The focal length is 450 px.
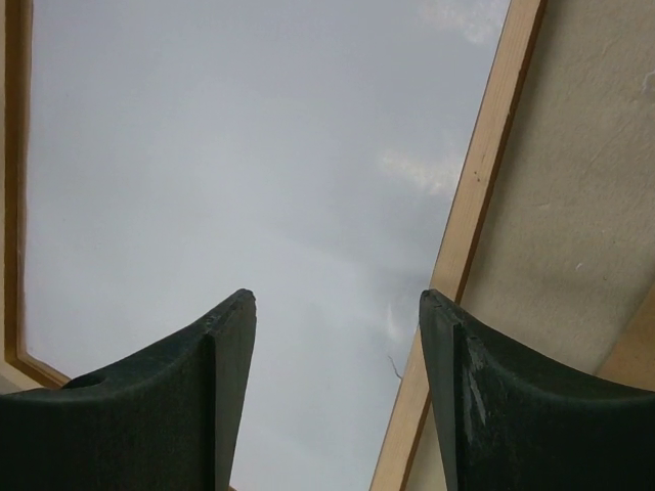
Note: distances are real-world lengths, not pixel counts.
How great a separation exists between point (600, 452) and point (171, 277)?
267 mm

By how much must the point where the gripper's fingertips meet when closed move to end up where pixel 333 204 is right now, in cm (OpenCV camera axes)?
(0.0, -3.8, 7.4)

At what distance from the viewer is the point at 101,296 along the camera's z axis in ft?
1.034

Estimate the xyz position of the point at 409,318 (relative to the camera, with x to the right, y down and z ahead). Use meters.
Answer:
(0.039, 0.035, 0.209)

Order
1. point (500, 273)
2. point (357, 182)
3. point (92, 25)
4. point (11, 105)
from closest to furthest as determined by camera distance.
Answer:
point (500, 273) < point (357, 182) < point (92, 25) < point (11, 105)

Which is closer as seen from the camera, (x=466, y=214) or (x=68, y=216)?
(x=466, y=214)

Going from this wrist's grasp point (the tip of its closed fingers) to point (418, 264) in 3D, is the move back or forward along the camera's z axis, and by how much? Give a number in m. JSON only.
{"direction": "forward", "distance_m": 0.055}

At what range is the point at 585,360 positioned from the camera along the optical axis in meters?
0.178

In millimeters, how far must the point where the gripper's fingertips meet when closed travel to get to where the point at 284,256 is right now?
96

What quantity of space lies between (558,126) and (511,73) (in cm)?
3.1

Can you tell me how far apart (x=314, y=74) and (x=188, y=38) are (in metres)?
0.085

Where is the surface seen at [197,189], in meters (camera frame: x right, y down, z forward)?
(-0.076, -0.033, 0.263)

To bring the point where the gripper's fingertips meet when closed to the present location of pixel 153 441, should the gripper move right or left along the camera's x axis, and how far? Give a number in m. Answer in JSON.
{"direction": "left", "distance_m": 0.030}

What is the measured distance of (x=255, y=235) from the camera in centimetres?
24.8

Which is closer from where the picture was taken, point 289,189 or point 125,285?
point 289,189

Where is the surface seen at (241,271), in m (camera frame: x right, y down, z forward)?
(-0.049, 0.015, 0.256)

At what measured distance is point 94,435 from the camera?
0.174 ft

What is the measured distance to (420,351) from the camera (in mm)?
200

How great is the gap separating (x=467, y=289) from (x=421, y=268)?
0.074 ft

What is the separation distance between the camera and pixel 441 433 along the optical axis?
0.383 ft

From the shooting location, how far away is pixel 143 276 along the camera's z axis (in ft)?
0.964

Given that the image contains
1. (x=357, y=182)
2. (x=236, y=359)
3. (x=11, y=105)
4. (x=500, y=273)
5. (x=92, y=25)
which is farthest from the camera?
(x=11, y=105)

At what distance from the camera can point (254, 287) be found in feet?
0.830

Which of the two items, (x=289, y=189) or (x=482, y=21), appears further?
(x=289, y=189)

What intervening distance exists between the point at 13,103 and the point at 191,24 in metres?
0.159

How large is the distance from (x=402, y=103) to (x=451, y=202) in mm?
49

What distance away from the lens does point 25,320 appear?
1.187ft
